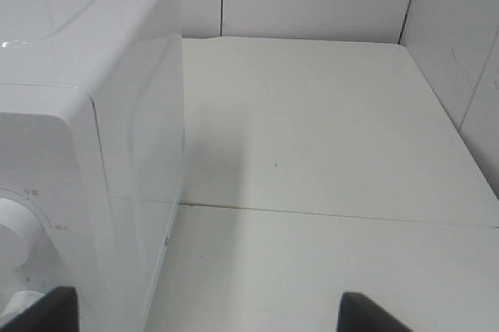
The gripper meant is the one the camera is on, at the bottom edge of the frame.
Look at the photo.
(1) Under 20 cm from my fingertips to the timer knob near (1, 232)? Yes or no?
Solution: Yes.
